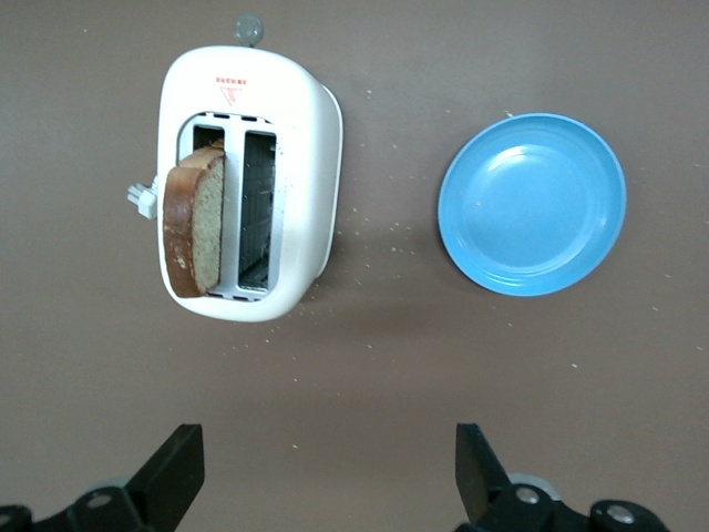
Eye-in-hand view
<question>Determine if the end effector, advanced 11 centimeters along its pointing direction, would still be short of the toaster at (248, 183).</question>
<answer>yep</answer>
<question>Based on the wrist camera, what up or down move of the end effector aligns it with the toaster at (248, 183)? Answer in cm. Count down as positive.</question>
<answer>-11.8</answer>
<question>What left-right shift would put the TCP in line with the toaster at (248, 183)? Answer in cm. Count right as positive.</question>
<answer>-8.1</answer>
